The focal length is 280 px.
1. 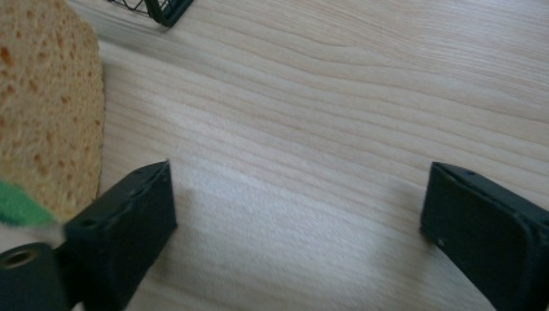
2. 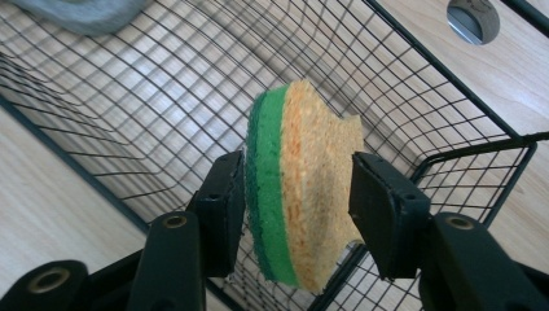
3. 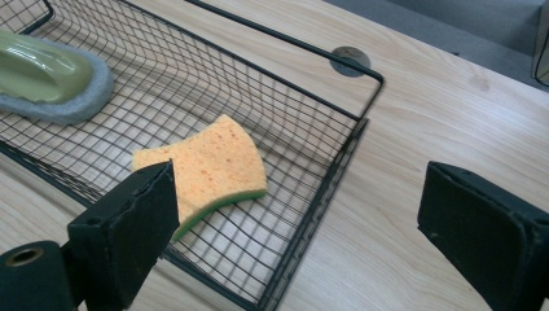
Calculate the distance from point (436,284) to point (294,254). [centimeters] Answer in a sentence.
A straight line from point (436,284) to point (294,254) would be 11.7 centimeters long.
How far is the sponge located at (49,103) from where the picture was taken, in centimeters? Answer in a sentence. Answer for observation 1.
The estimated depth of the sponge located at (49,103) from the camera is 8.0 centimeters.
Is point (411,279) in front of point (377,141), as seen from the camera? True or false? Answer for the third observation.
True
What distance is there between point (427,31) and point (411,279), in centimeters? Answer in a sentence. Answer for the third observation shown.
From point (427,31) to point (411,279) it is 133.7 centimeters.
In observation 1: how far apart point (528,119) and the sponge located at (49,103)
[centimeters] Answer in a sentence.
A string stretched from point (528,119) to the sponge located at (49,103) would measure 17.4 centimeters.
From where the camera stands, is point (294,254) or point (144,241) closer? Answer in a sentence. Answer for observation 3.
Weighing point (294,254) against point (144,241) for camera distance, the nearer is point (144,241).
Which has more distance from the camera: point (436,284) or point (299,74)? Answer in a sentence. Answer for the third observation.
Checking point (299,74) against point (436,284), the farther from the camera turns out to be point (299,74).
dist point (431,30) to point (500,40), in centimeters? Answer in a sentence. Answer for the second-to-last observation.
Point (431,30) and point (500,40) sit about 6.4 centimeters from each other.
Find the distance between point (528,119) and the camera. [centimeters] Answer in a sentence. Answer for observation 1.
The distance from the camera to point (528,119) is 11.6 centimeters.
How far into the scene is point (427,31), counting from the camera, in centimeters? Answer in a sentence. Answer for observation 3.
The distance between the camera and point (427,31) comes out to 124.3 centimeters.
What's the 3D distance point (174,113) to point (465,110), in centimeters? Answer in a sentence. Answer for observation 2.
The straight-line distance between point (174,113) and point (465,110) is 22.3 centimeters.
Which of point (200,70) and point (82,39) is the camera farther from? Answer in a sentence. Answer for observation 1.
Of point (200,70) and point (82,39), the more distant from the viewpoint is point (200,70).
